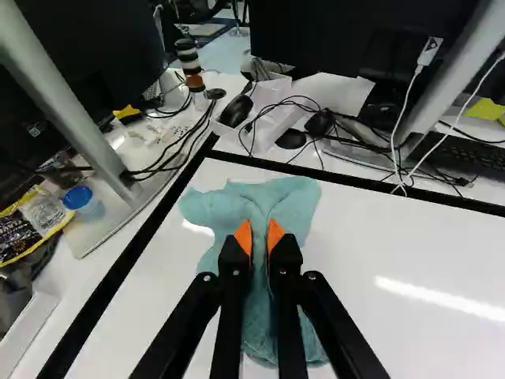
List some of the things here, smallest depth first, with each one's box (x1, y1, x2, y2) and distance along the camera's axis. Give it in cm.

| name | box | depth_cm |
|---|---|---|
| black computer monitor | [249, 0, 480, 130] | 35.6 |
| plastic jar with blue lid | [62, 186, 105, 220] | 35.7 |
| black computer mouse | [219, 95, 253, 128] | 46.9 |
| black computer mouse | [275, 128, 307, 149] | 49.4 |
| black computer mouse | [305, 108, 335, 137] | 49.6 |

